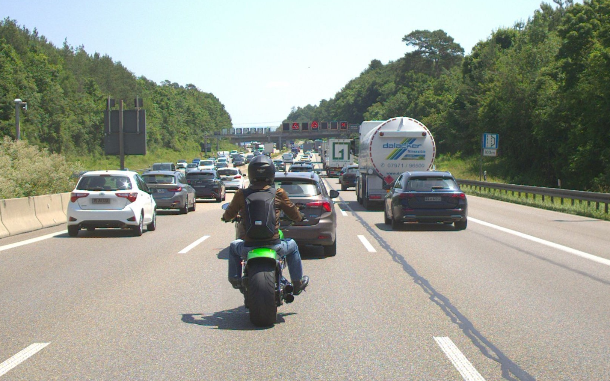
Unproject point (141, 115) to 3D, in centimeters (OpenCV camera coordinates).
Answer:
(-720, -328, 5667)

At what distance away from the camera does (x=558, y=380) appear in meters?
9.36

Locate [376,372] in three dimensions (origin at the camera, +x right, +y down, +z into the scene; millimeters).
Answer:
(544, 1369, 9740)

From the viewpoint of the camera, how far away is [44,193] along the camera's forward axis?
32485 mm

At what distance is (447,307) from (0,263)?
30.0 ft

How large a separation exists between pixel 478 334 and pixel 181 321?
306 cm

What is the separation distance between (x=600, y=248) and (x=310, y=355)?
1523 centimetres

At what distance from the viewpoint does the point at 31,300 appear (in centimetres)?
1494

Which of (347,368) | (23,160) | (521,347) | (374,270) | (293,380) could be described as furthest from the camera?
(23,160)

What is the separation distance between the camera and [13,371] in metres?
9.69

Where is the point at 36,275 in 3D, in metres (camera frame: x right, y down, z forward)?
(-3.84, 1.21, 18.46)

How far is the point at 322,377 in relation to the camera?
948cm

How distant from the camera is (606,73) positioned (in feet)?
224

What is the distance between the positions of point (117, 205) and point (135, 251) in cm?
512

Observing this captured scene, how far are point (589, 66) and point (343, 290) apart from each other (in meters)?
63.2

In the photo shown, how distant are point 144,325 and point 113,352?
1927mm

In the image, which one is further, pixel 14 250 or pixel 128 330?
pixel 14 250

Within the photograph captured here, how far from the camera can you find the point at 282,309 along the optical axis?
1188 cm

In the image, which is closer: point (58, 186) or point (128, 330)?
point (128, 330)

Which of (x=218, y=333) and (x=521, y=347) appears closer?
(x=521, y=347)

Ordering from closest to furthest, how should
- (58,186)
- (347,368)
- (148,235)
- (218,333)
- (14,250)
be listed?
(347,368)
(218,333)
(14,250)
(148,235)
(58,186)

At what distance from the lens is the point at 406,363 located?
9964 mm

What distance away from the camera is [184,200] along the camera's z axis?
136 ft
